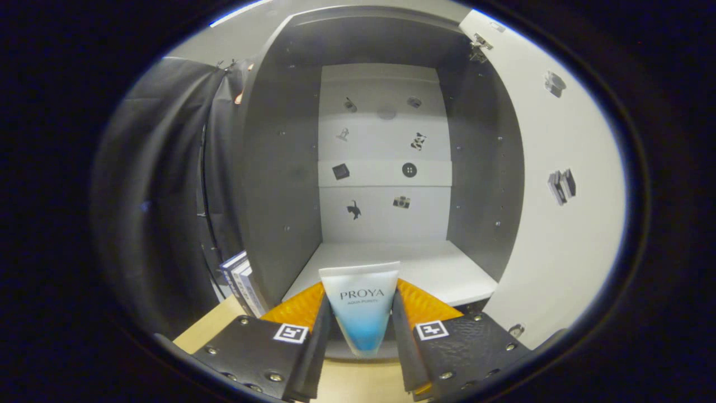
Using depth, how far is the white back panel at (x=385, y=140) from the white shelf floor at (x=442, y=268)? A rough figure will do.
~373 mm.
dist the tube at (x=362, y=310) to point (x=366, y=162)? A rough figure will do.
~412 mm.
Depth to the tube at (x=362, y=310), please. A rough figure will do.
~106 mm.
